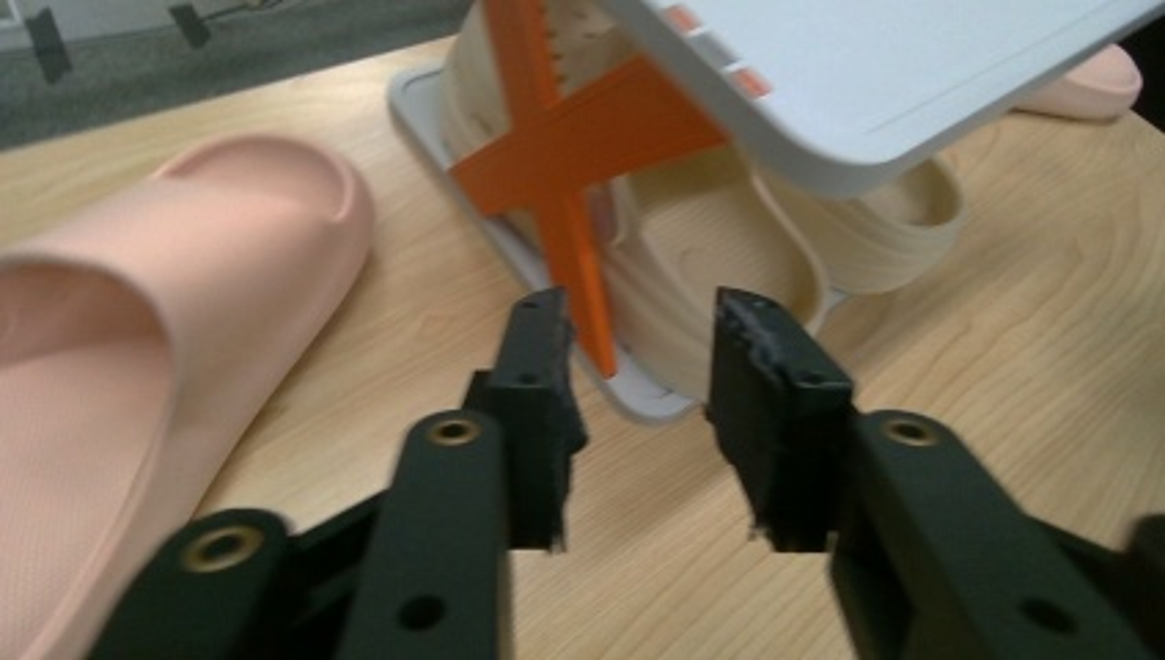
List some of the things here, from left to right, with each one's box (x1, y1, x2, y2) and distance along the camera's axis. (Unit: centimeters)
pink slipper: [0, 135, 374, 657], 25.5 cm
beige slipper: [442, 0, 964, 399], 29.0 cm
pink slipper: [1017, 44, 1143, 121], 46.7 cm

